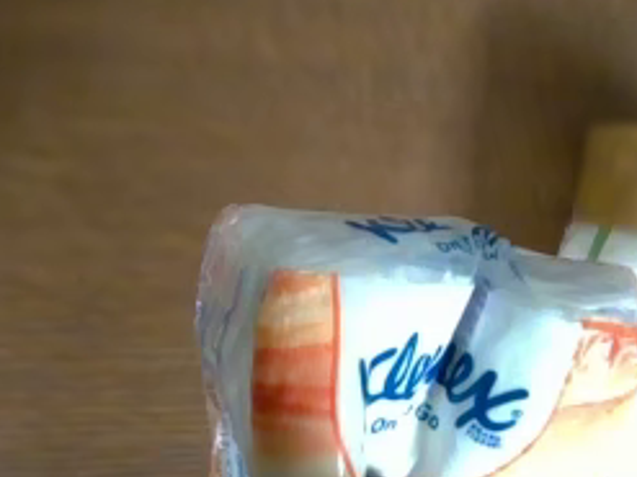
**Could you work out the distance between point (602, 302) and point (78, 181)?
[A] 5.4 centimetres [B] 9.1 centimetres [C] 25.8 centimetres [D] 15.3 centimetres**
D

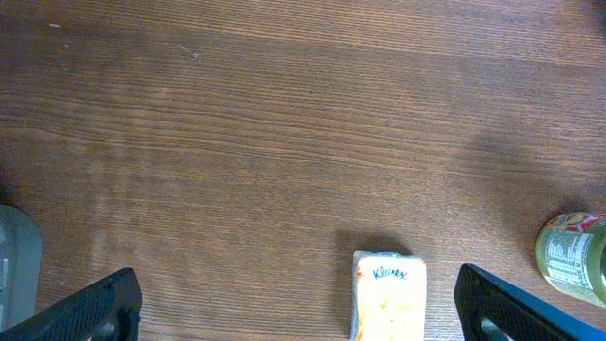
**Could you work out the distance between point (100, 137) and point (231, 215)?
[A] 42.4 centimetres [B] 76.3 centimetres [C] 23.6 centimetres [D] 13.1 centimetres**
D

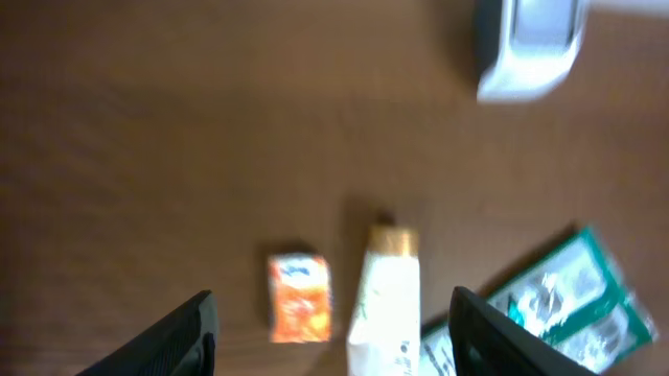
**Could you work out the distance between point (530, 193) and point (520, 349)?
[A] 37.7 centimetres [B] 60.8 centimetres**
A

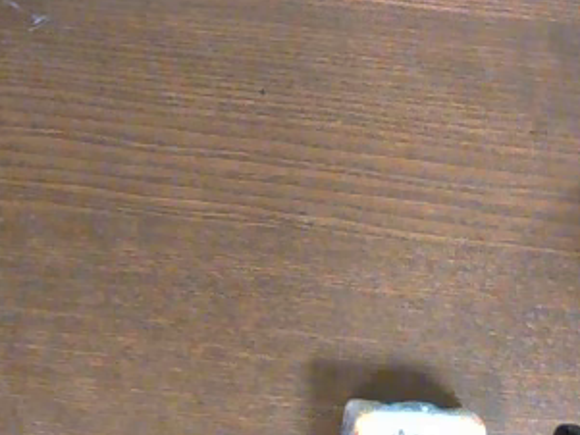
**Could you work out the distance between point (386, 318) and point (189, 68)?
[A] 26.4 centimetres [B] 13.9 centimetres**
B

